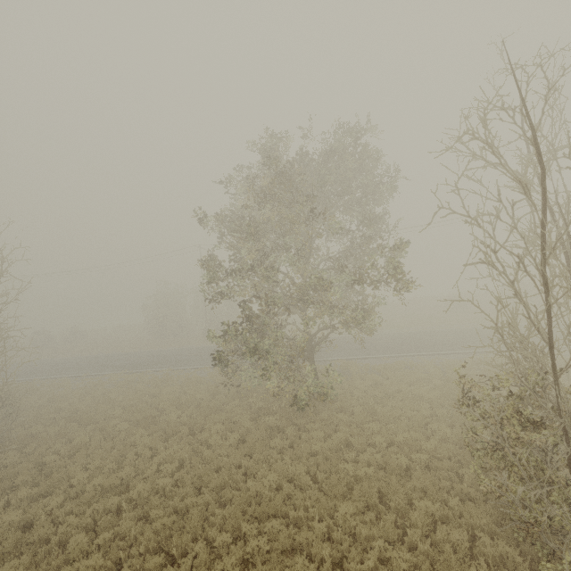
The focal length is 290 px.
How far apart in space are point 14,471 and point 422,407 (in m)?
17.9

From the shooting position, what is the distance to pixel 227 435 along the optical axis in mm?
12945

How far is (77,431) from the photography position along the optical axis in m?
14.9

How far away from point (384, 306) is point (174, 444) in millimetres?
34857

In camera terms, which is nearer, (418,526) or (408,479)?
(418,526)

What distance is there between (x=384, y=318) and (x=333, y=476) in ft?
97.8

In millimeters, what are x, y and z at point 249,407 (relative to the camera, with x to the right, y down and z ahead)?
(-1967, 6628, 15539)

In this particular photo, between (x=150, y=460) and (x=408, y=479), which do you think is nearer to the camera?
(x=408, y=479)

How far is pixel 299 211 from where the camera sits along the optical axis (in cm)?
1102

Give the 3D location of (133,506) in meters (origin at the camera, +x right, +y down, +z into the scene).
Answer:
(-5.11, 7.42, 9.59)

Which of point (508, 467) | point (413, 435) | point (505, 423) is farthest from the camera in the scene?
point (413, 435)

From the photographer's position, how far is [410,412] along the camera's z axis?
42.7 feet

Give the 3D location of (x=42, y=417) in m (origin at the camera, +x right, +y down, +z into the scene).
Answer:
(-14.21, 7.74, 16.69)

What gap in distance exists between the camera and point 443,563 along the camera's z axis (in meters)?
6.34

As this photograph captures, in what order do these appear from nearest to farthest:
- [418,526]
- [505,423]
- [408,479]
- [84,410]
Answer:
1. [505,423]
2. [418,526]
3. [408,479]
4. [84,410]

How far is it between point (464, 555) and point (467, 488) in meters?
1.96

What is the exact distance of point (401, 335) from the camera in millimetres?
26250

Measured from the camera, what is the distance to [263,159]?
43.0 ft

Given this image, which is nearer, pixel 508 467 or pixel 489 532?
pixel 508 467

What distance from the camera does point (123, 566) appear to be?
754 cm
